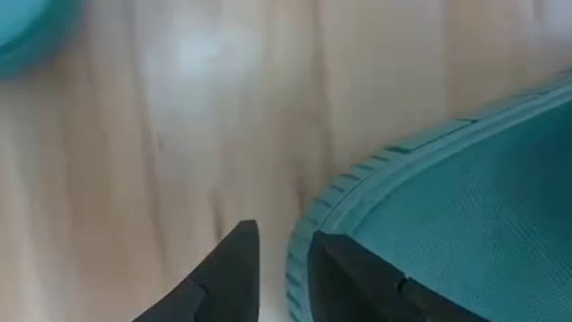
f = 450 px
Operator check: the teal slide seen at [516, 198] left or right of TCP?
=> Right
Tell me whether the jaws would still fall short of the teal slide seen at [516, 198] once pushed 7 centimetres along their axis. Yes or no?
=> No
